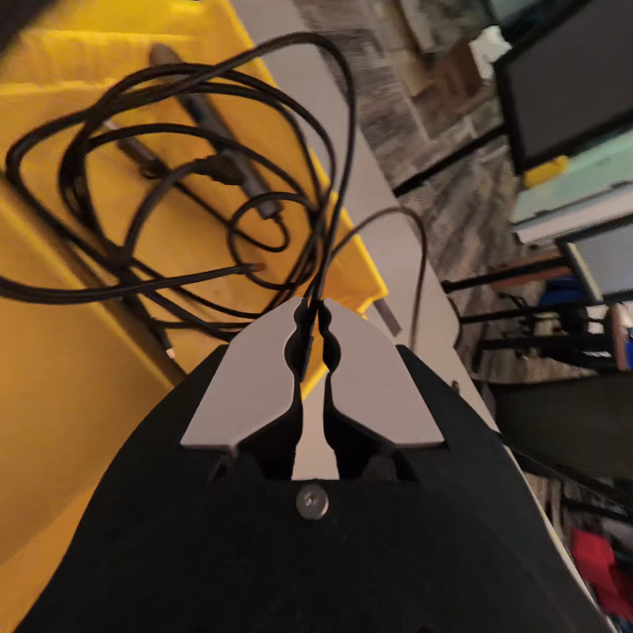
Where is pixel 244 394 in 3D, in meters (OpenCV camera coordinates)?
(-0.021, 0.023, 0.077)

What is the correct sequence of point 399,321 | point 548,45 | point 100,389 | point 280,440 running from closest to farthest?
point 280,440 < point 100,389 < point 399,321 < point 548,45

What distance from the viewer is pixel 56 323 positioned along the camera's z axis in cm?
16.2

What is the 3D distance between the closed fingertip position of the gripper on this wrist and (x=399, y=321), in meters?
0.273

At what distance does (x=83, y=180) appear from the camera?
0.160 meters

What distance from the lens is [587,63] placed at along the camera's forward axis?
46.7cm

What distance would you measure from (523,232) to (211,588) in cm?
428.5

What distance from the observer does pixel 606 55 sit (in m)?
0.449

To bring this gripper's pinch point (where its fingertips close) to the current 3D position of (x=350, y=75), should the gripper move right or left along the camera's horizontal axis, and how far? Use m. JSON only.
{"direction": "right", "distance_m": 0.024}

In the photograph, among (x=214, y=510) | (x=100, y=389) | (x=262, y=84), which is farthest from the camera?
(x=100, y=389)

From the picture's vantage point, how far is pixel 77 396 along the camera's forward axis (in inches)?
6.46

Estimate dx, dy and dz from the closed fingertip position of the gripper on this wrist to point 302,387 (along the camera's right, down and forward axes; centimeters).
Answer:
(-0.7, 4.7, 0.8)

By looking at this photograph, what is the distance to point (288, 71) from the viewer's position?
1.057 ft

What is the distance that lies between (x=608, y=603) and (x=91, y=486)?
5426mm

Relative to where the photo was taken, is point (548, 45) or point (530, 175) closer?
point (548, 45)

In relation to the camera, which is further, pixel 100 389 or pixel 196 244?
pixel 196 244

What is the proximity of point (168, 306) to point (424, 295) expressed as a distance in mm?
383

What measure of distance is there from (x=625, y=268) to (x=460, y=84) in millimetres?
2889

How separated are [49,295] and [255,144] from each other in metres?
0.156

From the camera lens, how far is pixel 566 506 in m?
2.879

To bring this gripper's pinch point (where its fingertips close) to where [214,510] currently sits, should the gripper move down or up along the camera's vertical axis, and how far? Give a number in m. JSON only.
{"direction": "down", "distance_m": 0.043}

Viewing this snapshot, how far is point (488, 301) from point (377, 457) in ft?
9.563

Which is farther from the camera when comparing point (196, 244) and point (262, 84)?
point (196, 244)

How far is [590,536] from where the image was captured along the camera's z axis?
2.855 meters

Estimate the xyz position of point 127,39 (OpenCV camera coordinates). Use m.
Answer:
(-0.100, -0.146, 0.140)

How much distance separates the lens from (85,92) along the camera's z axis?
150 millimetres

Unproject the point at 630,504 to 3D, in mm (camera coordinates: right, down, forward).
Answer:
(452, 270, 382)
